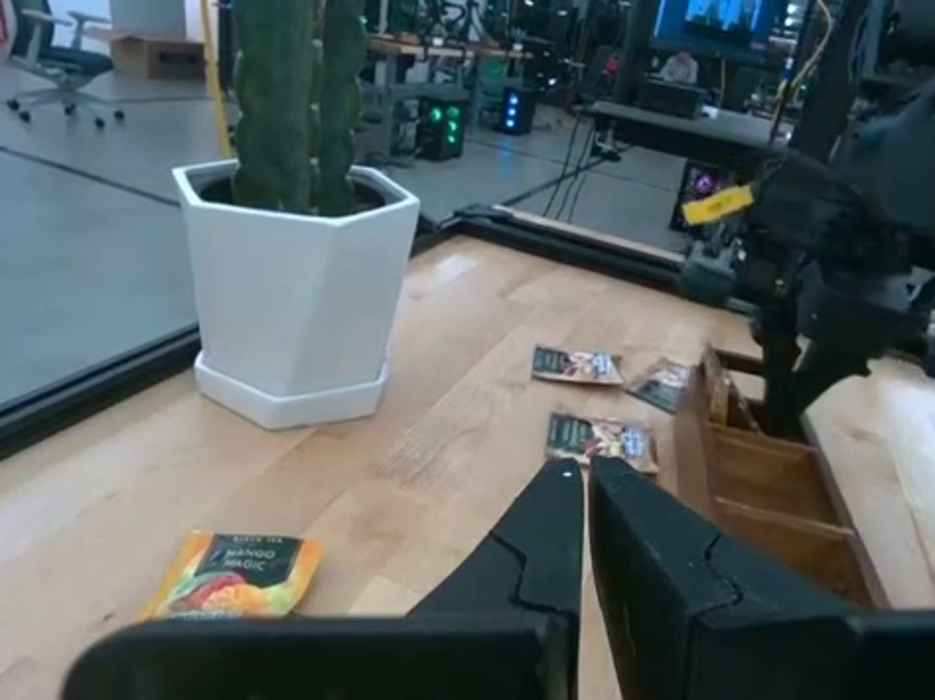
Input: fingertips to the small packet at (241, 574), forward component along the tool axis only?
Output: 13.7 centimetres
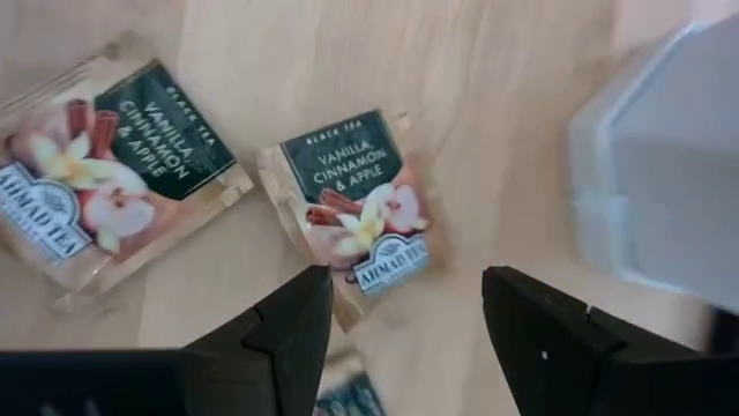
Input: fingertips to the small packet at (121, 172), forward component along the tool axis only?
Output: 2.4 centimetres
